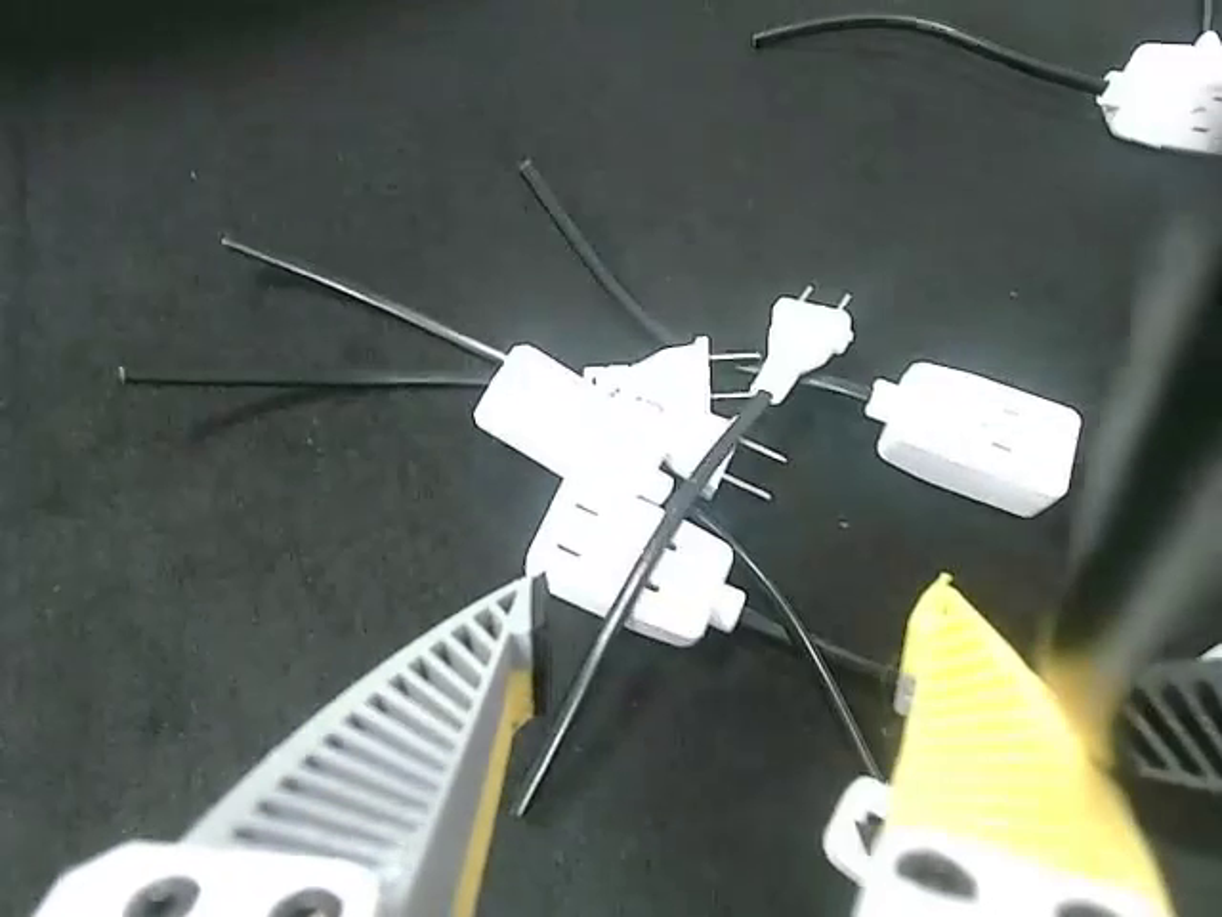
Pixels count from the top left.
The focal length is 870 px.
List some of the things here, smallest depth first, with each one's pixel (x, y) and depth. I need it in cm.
white electrical plug: [590, 533], 22.5 cm
white electrical plug: [537, 405], 23.6 cm
white electrical plug: [972, 436], 24.2 cm
white electrical plug: [674, 383], 25.2 cm
white electrical plug: [804, 335], 25.7 cm
white electrical plug: [1167, 94], 30.2 cm

